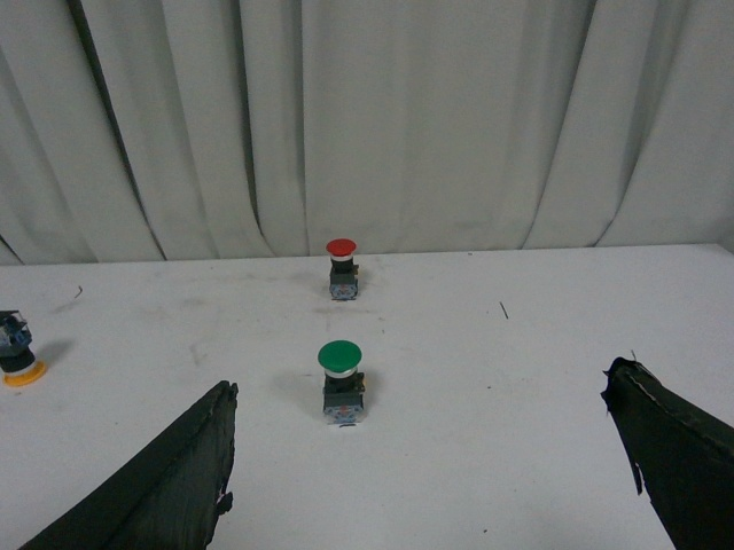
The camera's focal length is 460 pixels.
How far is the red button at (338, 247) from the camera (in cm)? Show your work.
Real size ≈ 3.7 cm
Edge pixels: (326, 247), (356, 247)
Apparent size = 356 - 326 = 30 px
Depth = focal length * real size / apparent size = 460 * 3.7 / 30 = 56.7 cm
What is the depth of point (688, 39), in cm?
52.4
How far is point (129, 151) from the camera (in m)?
0.590
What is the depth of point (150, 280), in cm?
66.5
